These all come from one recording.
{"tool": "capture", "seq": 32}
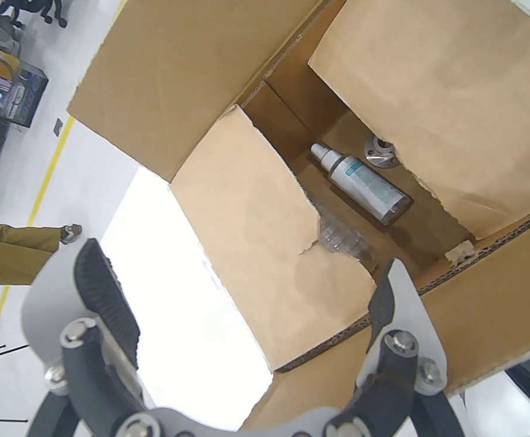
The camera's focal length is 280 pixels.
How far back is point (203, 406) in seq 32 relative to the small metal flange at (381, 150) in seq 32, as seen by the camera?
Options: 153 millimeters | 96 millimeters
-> 96 millimeters
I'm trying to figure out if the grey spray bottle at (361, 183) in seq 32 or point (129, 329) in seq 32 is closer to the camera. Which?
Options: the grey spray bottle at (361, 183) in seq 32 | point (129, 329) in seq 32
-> point (129, 329) in seq 32
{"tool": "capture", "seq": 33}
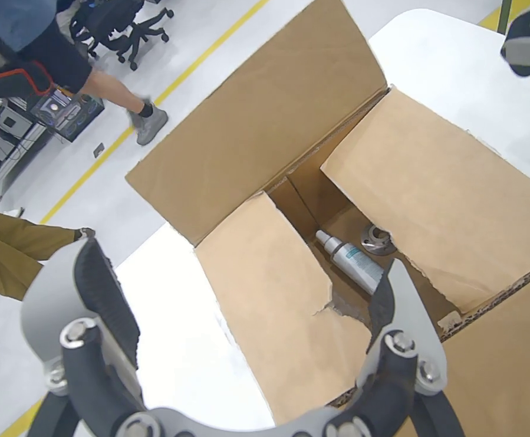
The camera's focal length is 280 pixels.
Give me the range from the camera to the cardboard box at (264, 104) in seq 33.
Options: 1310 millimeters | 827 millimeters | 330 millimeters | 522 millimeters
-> 330 millimeters
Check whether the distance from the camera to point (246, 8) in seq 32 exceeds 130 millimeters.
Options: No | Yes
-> Yes
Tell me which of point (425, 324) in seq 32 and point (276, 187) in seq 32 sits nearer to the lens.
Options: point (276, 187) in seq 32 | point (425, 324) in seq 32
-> point (425, 324) in seq 32
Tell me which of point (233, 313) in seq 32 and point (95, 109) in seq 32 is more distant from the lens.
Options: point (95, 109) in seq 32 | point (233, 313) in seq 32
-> point (233, 313) in seq 32
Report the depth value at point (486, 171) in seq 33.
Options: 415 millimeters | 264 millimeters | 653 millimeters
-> 264 millimeters
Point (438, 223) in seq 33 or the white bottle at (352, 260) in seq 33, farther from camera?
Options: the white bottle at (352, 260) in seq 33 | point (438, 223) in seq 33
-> the white bottle at (352, 260) in seq 33
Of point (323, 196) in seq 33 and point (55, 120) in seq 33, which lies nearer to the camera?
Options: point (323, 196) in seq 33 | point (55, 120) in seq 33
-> point (323, 196) in seq 33
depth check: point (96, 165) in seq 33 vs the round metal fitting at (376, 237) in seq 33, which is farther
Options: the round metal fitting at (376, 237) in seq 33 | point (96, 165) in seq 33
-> point (96, 165) in seq 33
